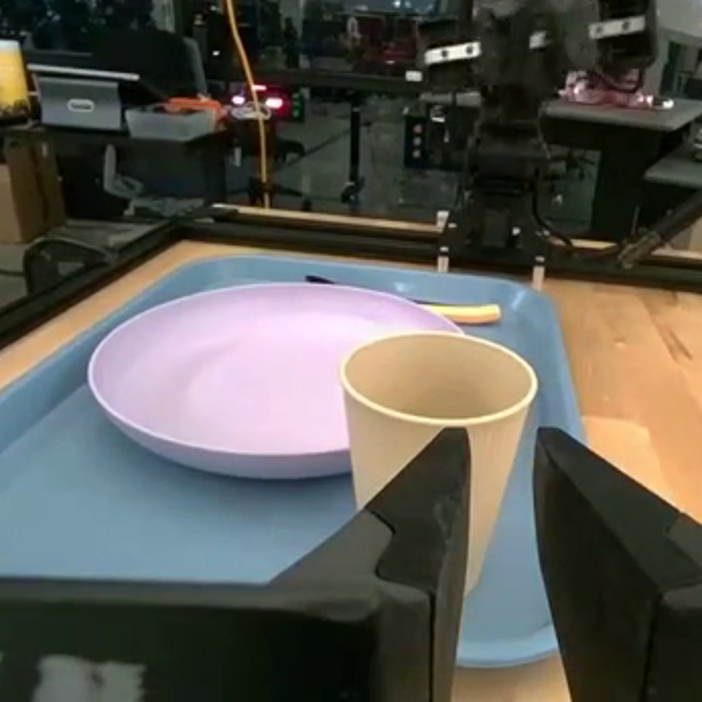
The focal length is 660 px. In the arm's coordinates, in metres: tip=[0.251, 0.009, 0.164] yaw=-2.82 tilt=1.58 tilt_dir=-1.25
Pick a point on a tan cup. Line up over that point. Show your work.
Tan cup: at (396, 443)
Spot straight below the gripper: below the picture
Offset right in the picture ~ -0.020 m
Offset up in the picture ~ 0.131 m
Picture right, in the arm's axes = (cos(yaw), sin(yaw)) = (cos(-2.82), sin(-2.82)) = (-0.949, -0.316)
Picture up, in the arm's axes = (-sin(yaw), cos(yaw)) = (0.316, -0.949)
Move = offset right * picture right + offset up * picture up = -0.020 * (-0.949, -0.316) + 0.131 * (0.316, -0.949) = (0.060, -0.118) m
New position = tip + move = (0.251, 0.009) + (0.060, -0.118) = (0.311, -0.109) m
Length of the move = sqrt(0.060**2 + (-0.118)**2) = 0.132 m
Already lined up (within 0.02 m)? 0.132 >= 0.02, so no
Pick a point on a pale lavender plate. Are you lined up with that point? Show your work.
Pale lavender plate: at (270, 374)
Spot straight below the gripper: below the picture
Offset right in the picture ~ -0.123 m
Offset up in the picture ~ 0.367 m
Picture right, in the arm's axes = (cos(yaw), sin(yaw)) = (cos(-2.82), sin(-2.82)) = (-0.949, -0.316)
Picture up, in the arm's axes = (-sin(yaw), cos(yaw)) = (0.316, -0.949)
Move = offset right * picture right + offset up * picture up = -0.123 * (-0.949, -0.316) + 0.367 * (0.316, -0.949) = (0.233, -0.309) m
New position = tip + move = (0.251, 0.009) + (0.233, -0.309) = (0.484, -0.300) m
Length of the move = sqrt(0.233**2 + (-0.309)**2) = 0.387 m
Lined up (within 0.02 m)? 0.387 >= 0.02, so no
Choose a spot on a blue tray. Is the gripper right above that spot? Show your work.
Blue tray: at (29, 487)
Spot straight below the gripper: below the picture
Offset right in the picture ~ -0.222 m
Offset up in the picture ~ 0.218 m
Picture right, in the arm's axes = (cos(yaw), sin(yaw)) = (cos(-2.82), sin(-2.82)) = (-0.949, -0.316)
Picture up, in the arm's axes = (-sin(yaw), cos(yaw)) = (0.316, -0.949)
Move = offset right * picture right + offset up * picture up = -0.222 * (-0.949, -0.316) + 0.218 * (0.316, -0.949) = (0.280, -0.137) m
New position = tip + move = (0.251, 0.009) + (0.280, -0.137) = (0.531, -0.128) m
Length of the move = sqrt(0.280**2 + (-0.137)**2) = 0.312 m
Lined up (within 0.02 m)? 0.312 >= 0.02, so no
